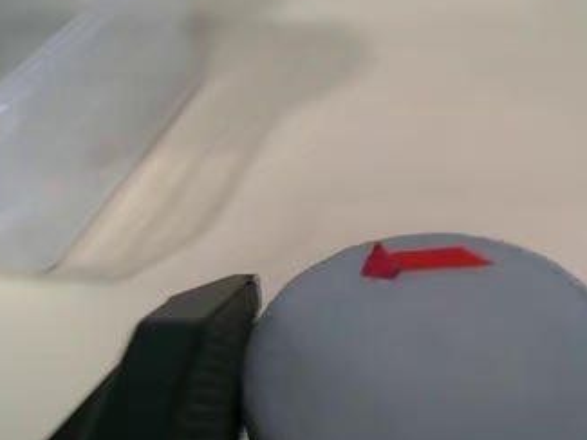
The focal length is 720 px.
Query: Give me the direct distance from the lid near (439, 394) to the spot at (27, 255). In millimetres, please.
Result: 146 millimetres.
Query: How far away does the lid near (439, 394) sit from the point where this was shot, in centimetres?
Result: 7.8 centimetres.
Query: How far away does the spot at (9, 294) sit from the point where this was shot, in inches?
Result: 7.7 inches.
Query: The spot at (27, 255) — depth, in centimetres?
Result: 19.6 centimetres.
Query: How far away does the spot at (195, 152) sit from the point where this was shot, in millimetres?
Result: 232 millimetres.
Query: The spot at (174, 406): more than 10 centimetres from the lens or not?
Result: No.
